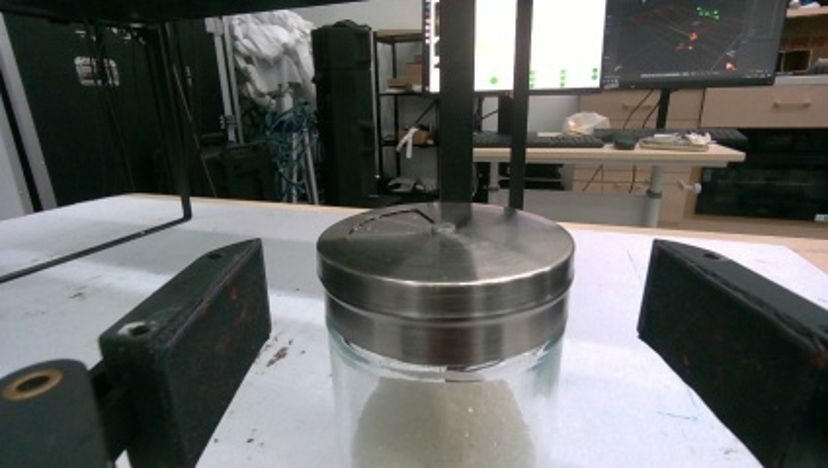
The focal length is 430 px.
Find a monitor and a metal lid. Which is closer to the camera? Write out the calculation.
Monitor: at (680, 43), depth ≈ 131.7 cm
Metal lid: at (446, 273), depth ≈ 6.4 cm
Comparison: 6.4 < 131.7
Closer: metal lid
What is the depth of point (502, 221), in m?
0.088
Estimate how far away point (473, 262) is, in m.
0.068
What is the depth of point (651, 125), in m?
1.931
